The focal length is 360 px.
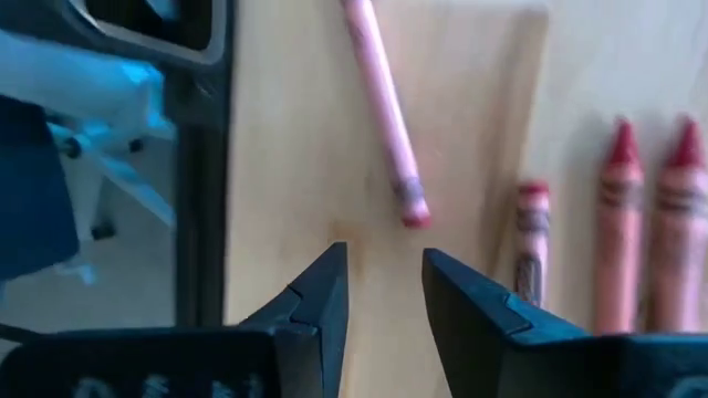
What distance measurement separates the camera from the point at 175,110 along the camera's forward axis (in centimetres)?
12.2

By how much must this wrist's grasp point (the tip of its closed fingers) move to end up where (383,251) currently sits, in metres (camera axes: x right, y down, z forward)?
(-0.003, -0.001, 0.011)

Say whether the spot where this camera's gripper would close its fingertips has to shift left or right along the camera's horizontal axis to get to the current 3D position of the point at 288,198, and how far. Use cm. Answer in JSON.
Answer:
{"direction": "left", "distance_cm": 3.6}

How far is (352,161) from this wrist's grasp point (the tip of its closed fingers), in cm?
3.4

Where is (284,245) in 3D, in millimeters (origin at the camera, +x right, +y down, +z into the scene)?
(-27, 17, 128)

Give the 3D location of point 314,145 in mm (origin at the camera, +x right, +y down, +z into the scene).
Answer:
(-15, -18, 119)

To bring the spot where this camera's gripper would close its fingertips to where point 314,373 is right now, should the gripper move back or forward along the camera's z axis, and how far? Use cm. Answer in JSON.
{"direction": "back", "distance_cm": 5.3}

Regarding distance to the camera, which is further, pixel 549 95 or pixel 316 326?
pixel 549 95

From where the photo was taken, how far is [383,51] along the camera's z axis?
10.8cm

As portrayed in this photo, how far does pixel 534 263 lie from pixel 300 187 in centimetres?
7.9

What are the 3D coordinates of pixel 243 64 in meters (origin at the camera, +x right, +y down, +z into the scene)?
(-0.039, -0.045, 0.119)

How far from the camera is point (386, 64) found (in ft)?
0.35

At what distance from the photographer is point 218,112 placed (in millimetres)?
122

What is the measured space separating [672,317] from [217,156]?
153mm

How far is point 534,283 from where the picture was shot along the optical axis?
0.365 ft

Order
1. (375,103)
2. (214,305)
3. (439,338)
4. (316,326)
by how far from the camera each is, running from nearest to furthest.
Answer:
(316,326) < (439,338) < (375,103) < (214,305)

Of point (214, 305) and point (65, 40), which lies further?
point (214, 305)

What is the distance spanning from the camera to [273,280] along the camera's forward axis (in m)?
0.13

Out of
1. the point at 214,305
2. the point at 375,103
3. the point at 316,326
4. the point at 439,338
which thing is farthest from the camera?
the point at 214,305

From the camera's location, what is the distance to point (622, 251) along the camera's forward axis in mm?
105

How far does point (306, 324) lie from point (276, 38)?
0.306 ft

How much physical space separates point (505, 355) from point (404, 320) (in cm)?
6.6

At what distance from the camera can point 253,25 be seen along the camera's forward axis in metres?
0.12

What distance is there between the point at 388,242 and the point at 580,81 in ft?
0.24

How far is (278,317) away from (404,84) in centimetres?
7.8

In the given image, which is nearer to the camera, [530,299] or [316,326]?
[316,326]

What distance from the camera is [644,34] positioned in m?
0.10
